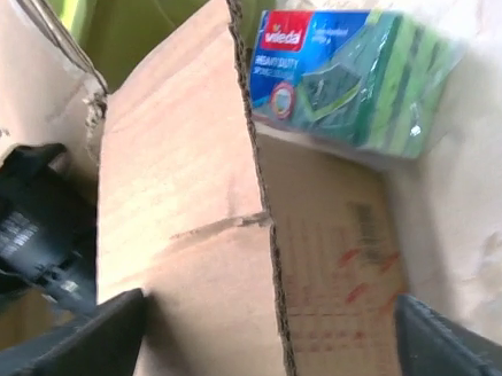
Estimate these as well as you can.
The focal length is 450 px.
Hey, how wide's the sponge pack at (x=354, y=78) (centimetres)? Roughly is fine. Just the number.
7
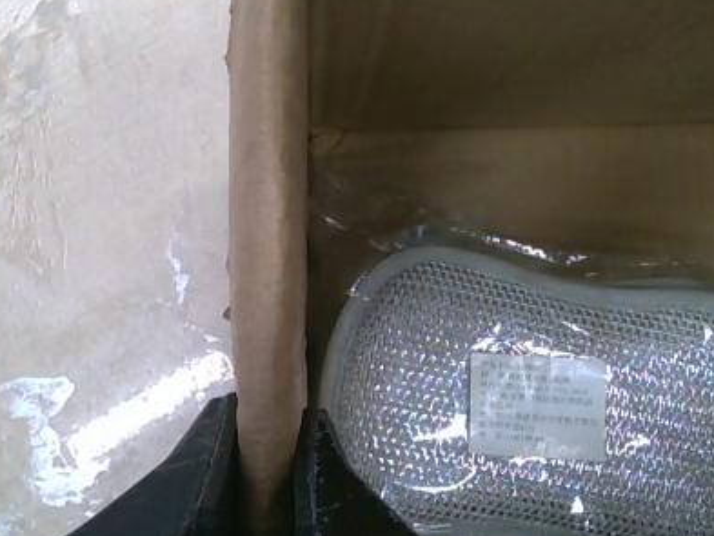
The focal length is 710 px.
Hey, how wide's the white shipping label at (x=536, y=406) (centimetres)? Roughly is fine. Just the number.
4
